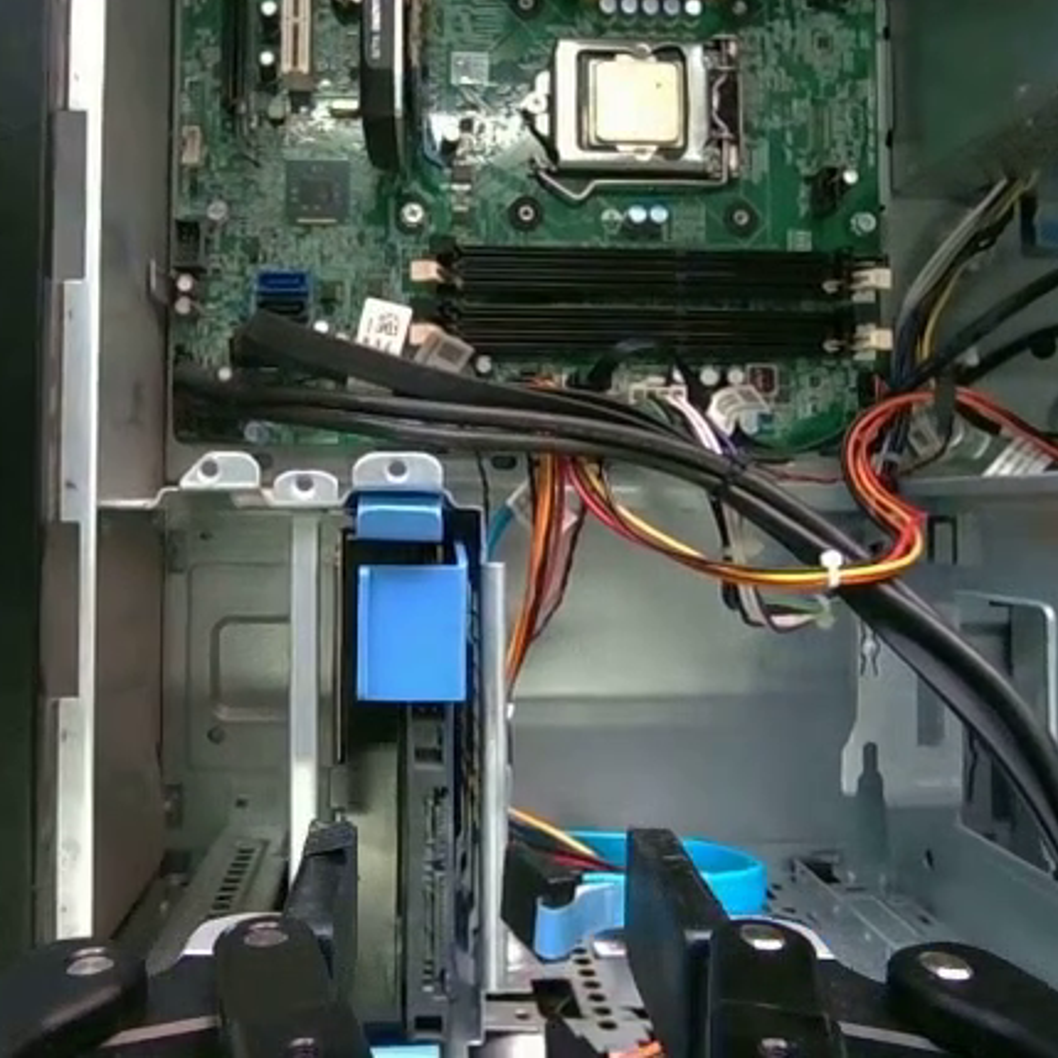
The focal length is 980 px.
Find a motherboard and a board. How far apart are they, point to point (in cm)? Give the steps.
Motherboard: at (516, 127), depth ≈ 33.6 cm
Board: at (279, 188), depth ≈ 33.2 cm
Difference across the image ≈ 8.4 cm
Depth difference = 33.6 - 33.2 = 0.4 cm
Straight-line distance = √(difference across the image² + depth difference²) = √(8.4² + 0.4²) = 8.4 cm
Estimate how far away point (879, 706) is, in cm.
29.1
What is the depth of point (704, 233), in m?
0.337
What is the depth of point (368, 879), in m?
0.192
